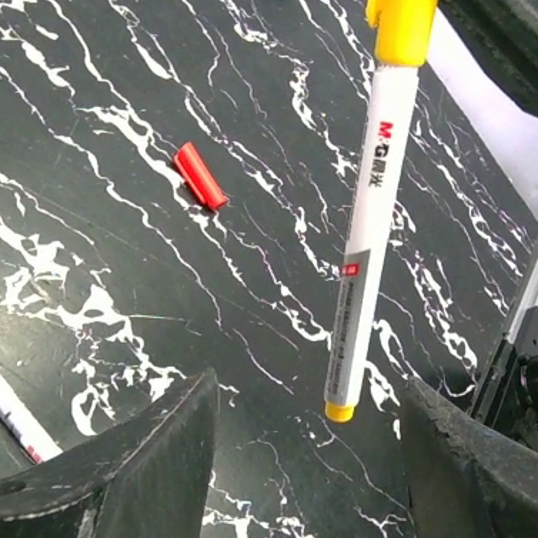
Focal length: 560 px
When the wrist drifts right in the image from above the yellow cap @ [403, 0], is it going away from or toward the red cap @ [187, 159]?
away from
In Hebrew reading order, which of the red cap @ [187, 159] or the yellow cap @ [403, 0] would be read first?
the yellow cap
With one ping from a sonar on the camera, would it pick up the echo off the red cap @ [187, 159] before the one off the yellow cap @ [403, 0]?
no
